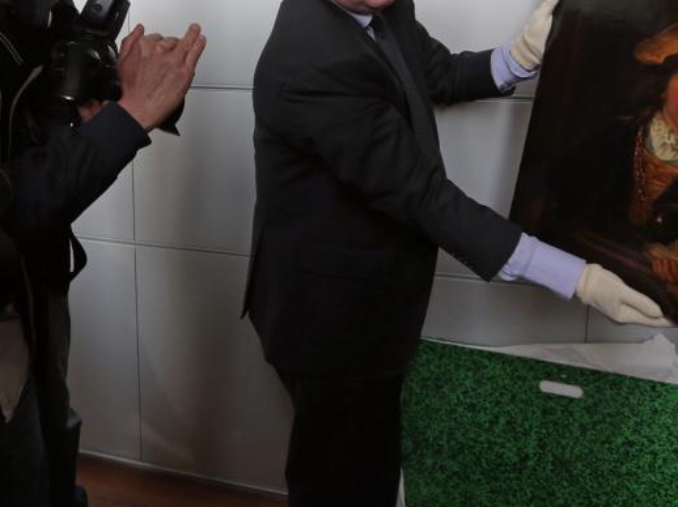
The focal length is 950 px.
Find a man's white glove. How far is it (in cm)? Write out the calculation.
Pixel: (617, 298)
Edge pixels: (580, 278), (672, 326)
Span in the image = sqrt((672 - 580)^2 + (326 - 278)^2) = 104 px
Actual span: about 16.7 cm
Distance from the camera = focal length * actual span / span in the image = 950 * 16.7 / 104 = 152.5 cm
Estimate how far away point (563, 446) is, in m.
1.753
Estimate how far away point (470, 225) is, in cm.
162.1
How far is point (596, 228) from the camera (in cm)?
162.4
